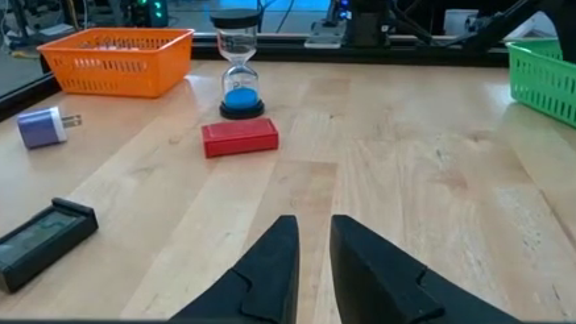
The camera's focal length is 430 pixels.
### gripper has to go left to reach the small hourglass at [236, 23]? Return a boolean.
true

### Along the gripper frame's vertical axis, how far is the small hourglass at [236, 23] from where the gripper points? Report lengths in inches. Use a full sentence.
The up/down offset of the small hourglass at [236, 23] from the tool axis, in the tool frame, is 1.4 in up.

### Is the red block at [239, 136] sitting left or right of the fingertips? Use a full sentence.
Relative to the gripper, the red block at [239, 136] is on the left.

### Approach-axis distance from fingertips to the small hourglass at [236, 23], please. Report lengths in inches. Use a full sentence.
Ignoring sideways offset, the small hourglass at [236, 23] is ahead of the fingertips along the tool axis by 11.8 in.

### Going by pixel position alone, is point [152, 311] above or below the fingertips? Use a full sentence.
In the 2D image, point [152, 311] is below the fingertips.

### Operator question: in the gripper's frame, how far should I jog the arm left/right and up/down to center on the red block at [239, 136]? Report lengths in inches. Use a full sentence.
To center the red block at [239, 136] on the tool axis, the gripper moves 1.5 in left and 2.0 in down.

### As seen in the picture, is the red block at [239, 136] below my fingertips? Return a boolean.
False.

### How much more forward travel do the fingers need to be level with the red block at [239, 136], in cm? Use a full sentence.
The along-axis distance from the fingertips to the red block at [239, 136] works out to 23.8 cm.

